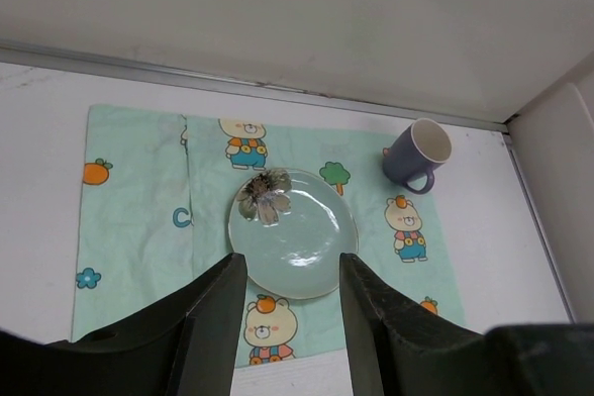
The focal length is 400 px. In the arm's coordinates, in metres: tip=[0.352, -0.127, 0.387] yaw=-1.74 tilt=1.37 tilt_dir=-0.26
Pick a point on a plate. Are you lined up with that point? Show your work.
Plate: at (293, 254)
Spot straight below the gripper: (177, 363)
Error right in the picture ~ 0.140 m
Error up in the picture ~ 0.152 m
Picture right, in the arm's axes = (cos(yaw), sin(yaw)) = (cos(-1.74), sin(-1.74)) = (-0.168, -0.986)
Picture up, in the arm's axes = (-sin(yaw), cos(yaw)) = (0.986, -0.168)
Move = error right * picture right + error up * picture up = 0.140 * (-0.168, -0.986) + 0.152 * (0.986, -0.168) = (0.126, -0.164) m
New position = tip + move = (0.352, -0.127) + (0.126, -0.164) = (0.478, -0.291) m
Distance to move = sqrt(0.126**2 + (-0.164)**2) = 0.207 m
Lined up (within 0.02 m)? 0.207 >= 0.02, so no
